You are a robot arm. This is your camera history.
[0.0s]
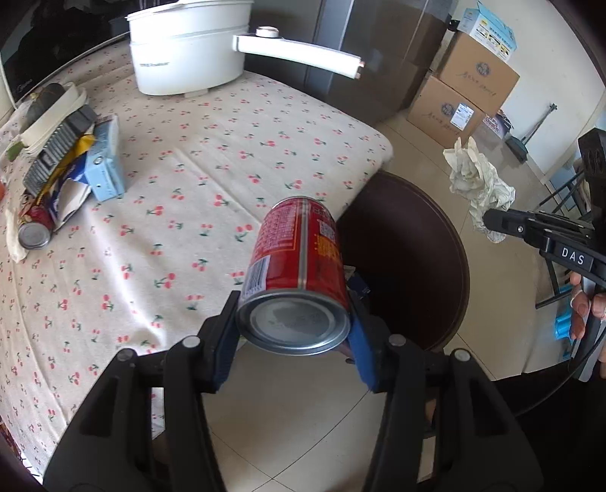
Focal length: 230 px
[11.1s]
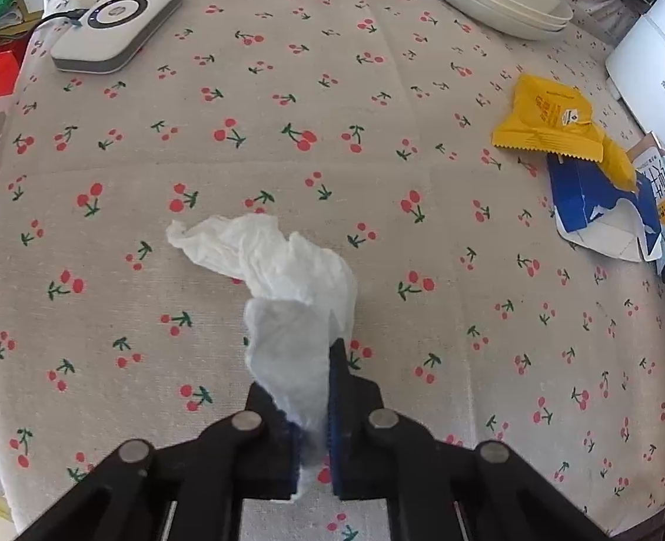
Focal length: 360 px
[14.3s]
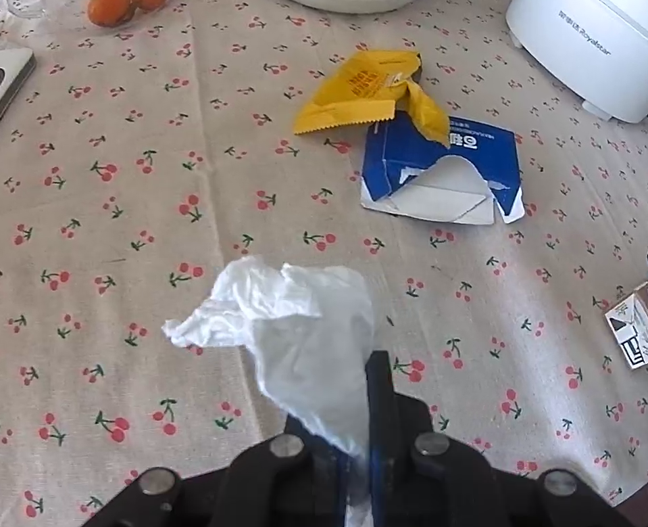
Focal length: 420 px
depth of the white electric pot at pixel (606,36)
About 28.5 centimeters.
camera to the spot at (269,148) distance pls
About 25.9 centimeters.
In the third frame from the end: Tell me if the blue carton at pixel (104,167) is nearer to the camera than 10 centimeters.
No.
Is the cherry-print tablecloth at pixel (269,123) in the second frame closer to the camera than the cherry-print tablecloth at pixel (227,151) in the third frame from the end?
Yes.
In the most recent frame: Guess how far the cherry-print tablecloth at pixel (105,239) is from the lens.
About 21.1 centimeters.
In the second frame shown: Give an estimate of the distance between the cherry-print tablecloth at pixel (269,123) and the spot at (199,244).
About 7.6 centimeters.
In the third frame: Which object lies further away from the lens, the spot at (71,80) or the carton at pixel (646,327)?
The spot at (71,80).
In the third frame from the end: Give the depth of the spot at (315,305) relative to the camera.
About 8.9 centimeters.
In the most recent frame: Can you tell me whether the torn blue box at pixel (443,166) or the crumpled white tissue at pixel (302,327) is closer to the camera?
The crumpled white tissue.
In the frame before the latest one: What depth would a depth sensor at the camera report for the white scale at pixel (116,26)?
About 15.5 centimeters.
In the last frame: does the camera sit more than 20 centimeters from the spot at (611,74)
Yes.
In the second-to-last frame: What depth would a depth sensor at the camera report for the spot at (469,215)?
About 18.3 centimeters.
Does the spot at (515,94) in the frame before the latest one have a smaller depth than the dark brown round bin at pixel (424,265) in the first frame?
Yes.
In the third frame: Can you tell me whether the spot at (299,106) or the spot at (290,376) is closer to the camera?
The spot at (290,376).
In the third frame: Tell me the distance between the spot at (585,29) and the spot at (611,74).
About 5.4 centimeters.
